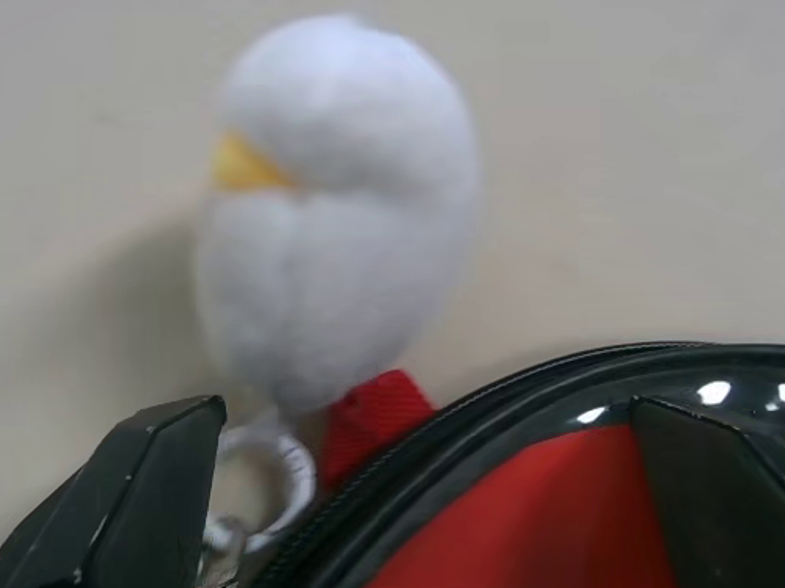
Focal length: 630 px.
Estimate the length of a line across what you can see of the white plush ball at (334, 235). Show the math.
Real span ≈ 5.9 cm
Edges: (303, 413), (372, 27)
Span in the image = √((372 − 303)² + (413 − 27)²) = 392 px
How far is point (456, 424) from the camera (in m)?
0.104
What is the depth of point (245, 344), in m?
0.092
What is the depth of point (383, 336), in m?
0.098
